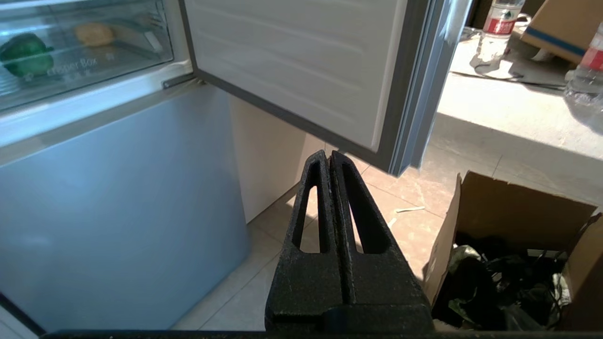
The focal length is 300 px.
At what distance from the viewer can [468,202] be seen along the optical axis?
3.497ft

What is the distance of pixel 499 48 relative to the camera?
693 millimetres

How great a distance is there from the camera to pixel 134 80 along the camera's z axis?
0.66m

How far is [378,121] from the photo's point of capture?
1.380 ft

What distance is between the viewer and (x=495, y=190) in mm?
1012

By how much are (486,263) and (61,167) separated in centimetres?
120.1

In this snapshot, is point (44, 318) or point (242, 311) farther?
point (242, 311)

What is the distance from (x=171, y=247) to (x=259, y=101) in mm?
521

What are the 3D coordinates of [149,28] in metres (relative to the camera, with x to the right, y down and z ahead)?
(-0.339, -0.309, 0.669)

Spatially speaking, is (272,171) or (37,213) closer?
(37,213)

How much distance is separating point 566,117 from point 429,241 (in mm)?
861

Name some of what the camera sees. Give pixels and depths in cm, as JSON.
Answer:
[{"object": "green bell pepper", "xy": [26, 54], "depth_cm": 53.4}]

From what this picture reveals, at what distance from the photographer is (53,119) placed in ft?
1.88

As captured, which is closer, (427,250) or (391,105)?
(391,105)

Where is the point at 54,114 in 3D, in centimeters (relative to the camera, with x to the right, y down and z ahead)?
(-47.0, -10.1, 57.3)

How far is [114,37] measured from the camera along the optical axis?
0.62 meters

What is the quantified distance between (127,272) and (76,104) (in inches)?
16.80

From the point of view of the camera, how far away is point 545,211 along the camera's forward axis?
3.203 ft
